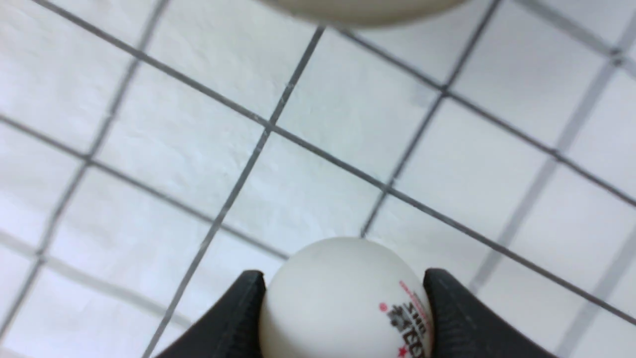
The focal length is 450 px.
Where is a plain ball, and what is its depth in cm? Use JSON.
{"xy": [345, 309], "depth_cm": 9.2}
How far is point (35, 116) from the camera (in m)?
0.14
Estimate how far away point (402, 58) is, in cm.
14.3
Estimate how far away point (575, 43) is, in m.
0.15
